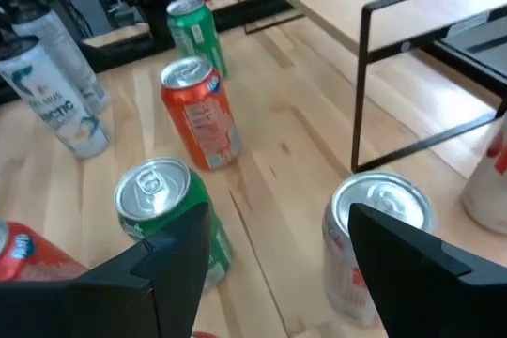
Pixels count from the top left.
Input: For an observer opposite the camera and looking at it, does the silver can at pixel 23,65 appear to the right of the green can at pixel 191,23?
Output: yes
Input: Looking from the camera, on which side of the orange-red can at pixel 192,90 would you fail to find the silver can at pixel 23,65, left or right?
Output: right
